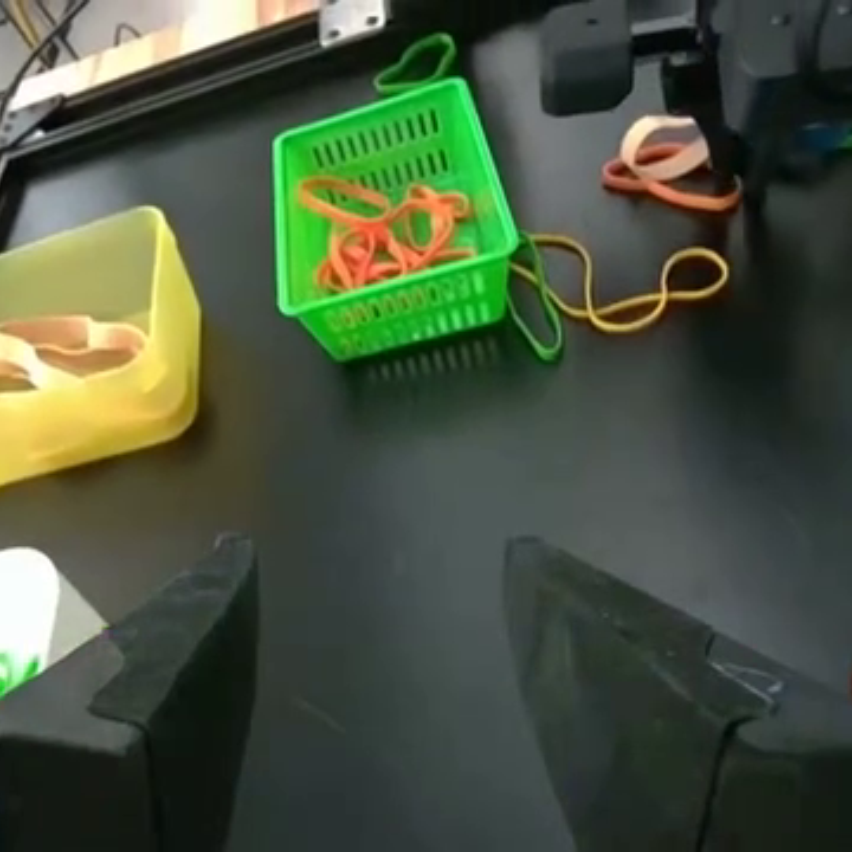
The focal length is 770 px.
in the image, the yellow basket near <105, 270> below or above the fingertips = above
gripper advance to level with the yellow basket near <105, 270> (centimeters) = 36
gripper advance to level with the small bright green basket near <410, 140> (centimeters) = 39
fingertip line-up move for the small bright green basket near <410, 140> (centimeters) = right by 4, then up by 6
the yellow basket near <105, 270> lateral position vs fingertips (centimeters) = left by 13
